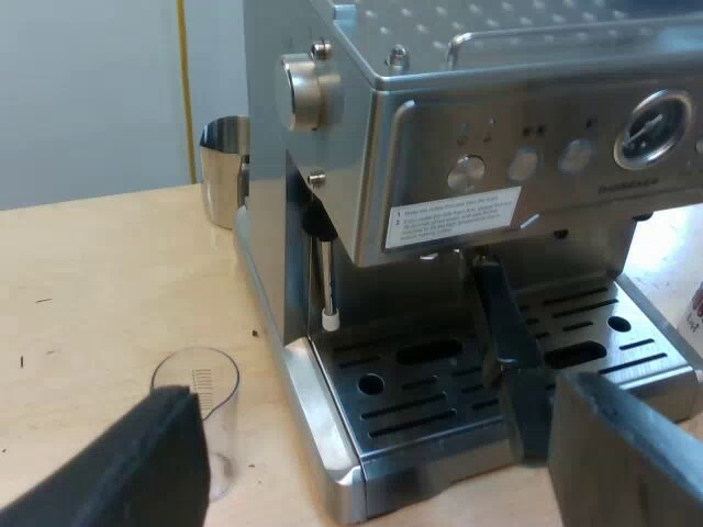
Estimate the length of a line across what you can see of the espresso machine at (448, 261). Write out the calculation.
Actual size: about 33.1 cm
Endpoints: (245, 261), (624, 261)
Size in the image = 624 - 245 = 379 px
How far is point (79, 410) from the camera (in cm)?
50.5
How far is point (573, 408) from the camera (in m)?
0.108
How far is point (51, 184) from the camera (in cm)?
106.0
